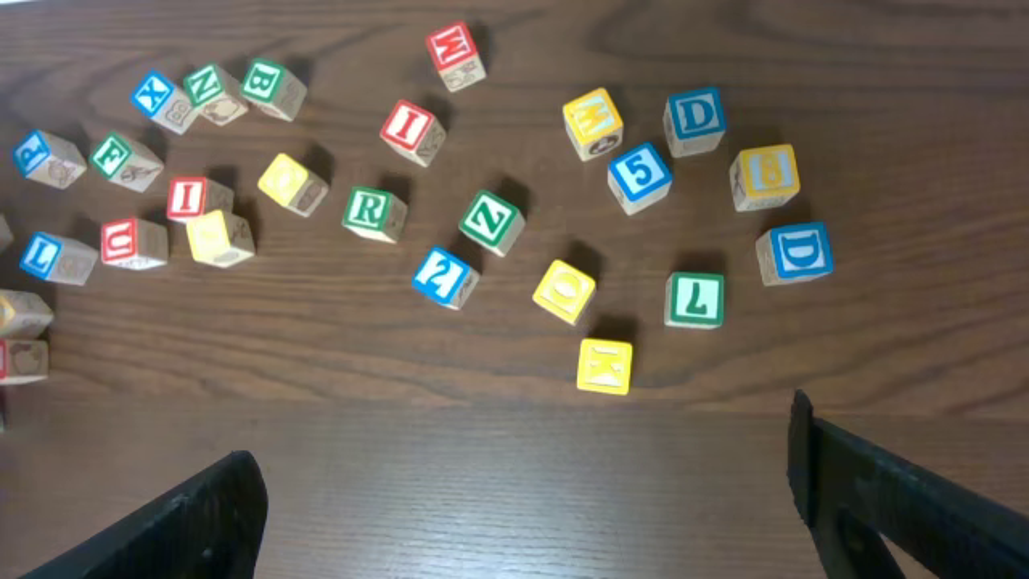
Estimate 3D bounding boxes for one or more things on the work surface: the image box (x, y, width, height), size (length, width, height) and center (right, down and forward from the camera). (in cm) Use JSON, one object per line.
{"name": "blue letter block", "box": [757, 222, 77, 63], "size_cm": [3.4, 3.3, 3.0], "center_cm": [16.8, -1.9, 31.7]}
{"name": "yellow letter block", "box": [730, 145, 71, 66], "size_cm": [3.3, 3.3, 3.1], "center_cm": [15.4, -6.7, 32.5]}
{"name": "blue letter block", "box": [664, 88, 63, 70], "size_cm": [3.3, 3.3, 3.2], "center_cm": [11.4, -10.5, 33.7]}
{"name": "yellow letter block", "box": [563, 88, 61, 73], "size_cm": [3.3, 3.2, 3.2], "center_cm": [5.2, -10.6, 34.7]}
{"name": "yellow letter block", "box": [259, 154, 69, 63], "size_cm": [3.3, 3.0, 3.2], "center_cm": [-15.9, -7.4, 37.7]}
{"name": "yellow letter block", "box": [187, 211, 69, 58], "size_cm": [3.5, 3.5, 3.0], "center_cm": [-21.4, -3.5, 38.2]}
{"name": "blue letter block", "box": [132, 71, 67, 64], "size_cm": [3.4, 3.1, 3.1], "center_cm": [-27.4, -14.7, 40.7]}

